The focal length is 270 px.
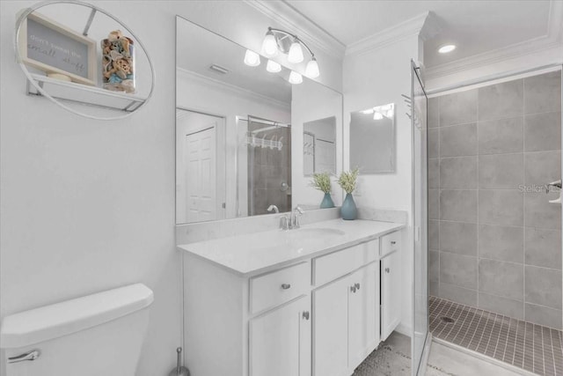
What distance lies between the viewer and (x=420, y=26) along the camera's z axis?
2016mm

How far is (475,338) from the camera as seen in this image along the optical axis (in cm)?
211

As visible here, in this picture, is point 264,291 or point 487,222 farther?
point 487,222

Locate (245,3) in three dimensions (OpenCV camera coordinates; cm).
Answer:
(-22, -116, 171)

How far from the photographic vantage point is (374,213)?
2.32 meters

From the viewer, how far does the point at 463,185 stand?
267 cm

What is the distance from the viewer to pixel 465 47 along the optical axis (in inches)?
96.2

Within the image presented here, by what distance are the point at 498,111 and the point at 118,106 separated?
3.00 meters

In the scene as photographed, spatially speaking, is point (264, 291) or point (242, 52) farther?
point (242, 52)

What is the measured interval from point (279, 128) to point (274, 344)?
1.40 m

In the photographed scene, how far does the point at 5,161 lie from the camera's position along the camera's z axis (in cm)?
95

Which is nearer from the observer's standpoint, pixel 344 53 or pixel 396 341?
pixel 396 341

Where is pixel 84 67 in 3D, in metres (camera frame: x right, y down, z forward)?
(-0.78, -0.48, 1.08)

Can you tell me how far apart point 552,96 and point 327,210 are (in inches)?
80.1

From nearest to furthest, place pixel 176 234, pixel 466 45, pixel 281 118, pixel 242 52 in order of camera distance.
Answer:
pixel 176 234 → pixel 242 52 → pixel 281 118 → pixel 466 45

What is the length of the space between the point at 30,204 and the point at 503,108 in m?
3.35

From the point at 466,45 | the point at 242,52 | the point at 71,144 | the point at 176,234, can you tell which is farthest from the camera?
the point at 466,45

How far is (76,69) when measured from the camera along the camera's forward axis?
1056 mm

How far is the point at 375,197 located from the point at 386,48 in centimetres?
124

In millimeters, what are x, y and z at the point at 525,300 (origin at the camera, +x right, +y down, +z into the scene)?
(2121, 978, 2363)

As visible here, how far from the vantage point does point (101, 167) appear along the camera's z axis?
1.16 meters

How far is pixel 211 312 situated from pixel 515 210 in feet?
8.80

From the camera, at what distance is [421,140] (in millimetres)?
1729
